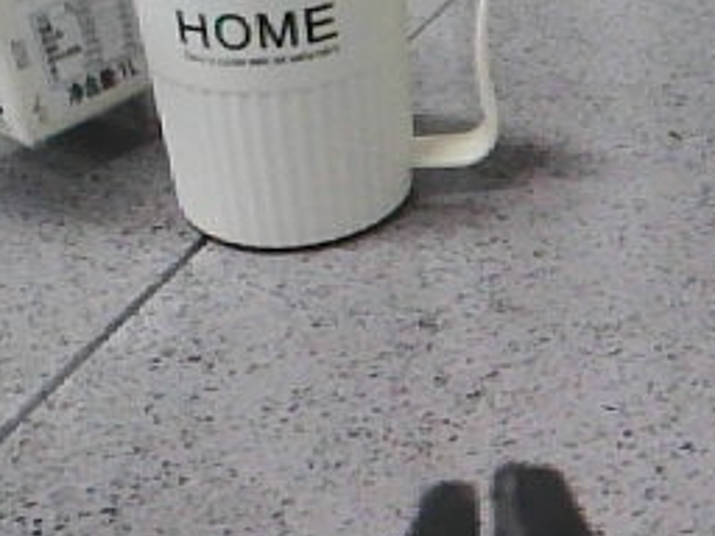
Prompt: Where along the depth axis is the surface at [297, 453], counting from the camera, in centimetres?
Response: 34.2 centimetres

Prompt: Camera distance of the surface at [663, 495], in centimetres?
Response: 31.5 centimetres

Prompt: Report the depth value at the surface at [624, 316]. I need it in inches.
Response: 14.8 inches

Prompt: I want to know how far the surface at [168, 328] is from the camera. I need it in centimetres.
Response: 39.2 centimetres

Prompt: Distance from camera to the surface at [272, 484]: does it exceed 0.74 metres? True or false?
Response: false

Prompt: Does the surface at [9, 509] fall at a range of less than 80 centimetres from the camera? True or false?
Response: true

